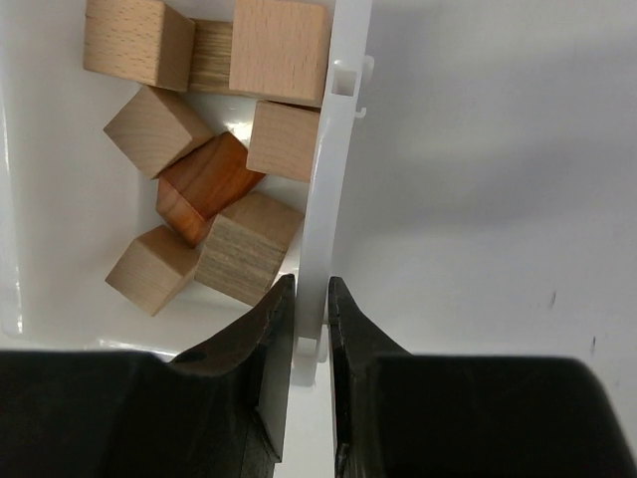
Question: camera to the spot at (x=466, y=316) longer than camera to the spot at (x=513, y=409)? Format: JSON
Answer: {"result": true}

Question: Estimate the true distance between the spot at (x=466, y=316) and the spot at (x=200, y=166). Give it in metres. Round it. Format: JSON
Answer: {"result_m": 0.16}

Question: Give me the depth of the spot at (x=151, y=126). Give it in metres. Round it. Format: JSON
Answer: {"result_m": 0.18}

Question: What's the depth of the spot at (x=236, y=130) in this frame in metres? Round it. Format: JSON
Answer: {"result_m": 0.20}

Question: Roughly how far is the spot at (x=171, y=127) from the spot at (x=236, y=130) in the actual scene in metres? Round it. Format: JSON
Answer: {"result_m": 0.03}

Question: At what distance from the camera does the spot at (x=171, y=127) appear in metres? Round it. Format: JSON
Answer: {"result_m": 0.18}

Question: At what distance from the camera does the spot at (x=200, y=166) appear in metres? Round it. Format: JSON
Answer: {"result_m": 0.19}

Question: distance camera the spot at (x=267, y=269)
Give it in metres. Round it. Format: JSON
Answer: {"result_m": 0.18}

